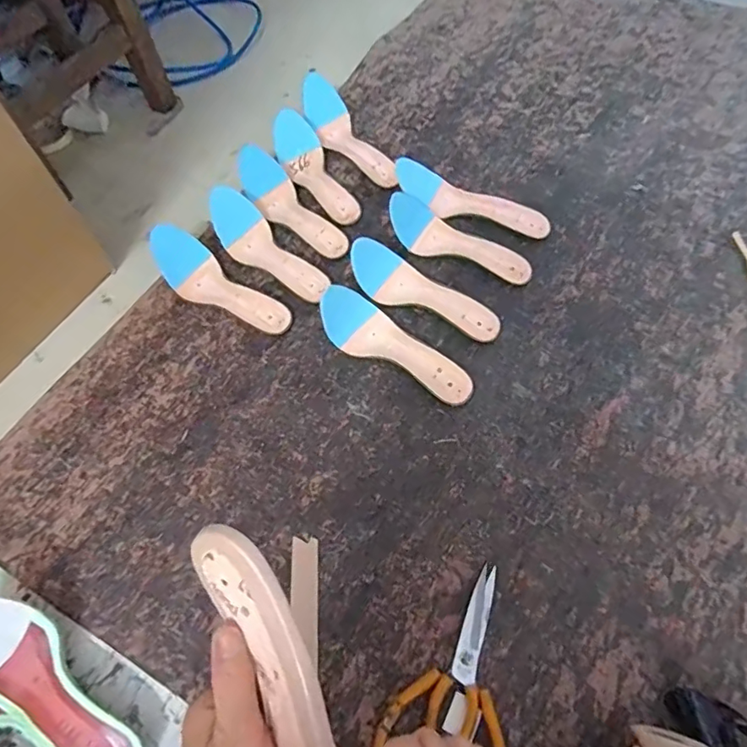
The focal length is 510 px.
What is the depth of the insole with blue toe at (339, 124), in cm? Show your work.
Endpoints: (305, 76), (392, 188)
Real span ≈ 23.7 cm
Span in pixels = √((392 - 305)² + (188 - 76)²) = 142 px
Distance from the camera = focal length × real span / span in pixels = 510 × 23.7 / 142 = 85.1 cm
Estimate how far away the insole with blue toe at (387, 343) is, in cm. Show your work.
Endpoints: (319, 300), (463, 404)
Real span ≈ 22.4 cm
Span in pixels = √((463 - 319)² + (404 - 300)²) = 178 px
Distance from the camera = focal length × real span / span in pixels = 510 × 22.4 / 178 = 64.2 cm
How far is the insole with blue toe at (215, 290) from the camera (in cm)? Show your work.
Endpoints: (149, 234), (282, 334)
Real span ≈ 22.9 cm
Span in pixels = √((282 - 149)² + (334 - 234)²) = 166 px
Distance from the camera = focal length × real span / span in pixels = 510 × 22.9 / 166 = 70.4 cm
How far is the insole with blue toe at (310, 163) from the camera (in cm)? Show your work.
Endpoints: (281, 110), (350, 225)
Real span ≈ 21.1 cm
Span in pixels = √((350 - 281)² + (225 - 110)²) = 134 px
Distance from the camera = focal length × real span / span in pixels = 510 × 21.1 / 134 = 80.3 cm
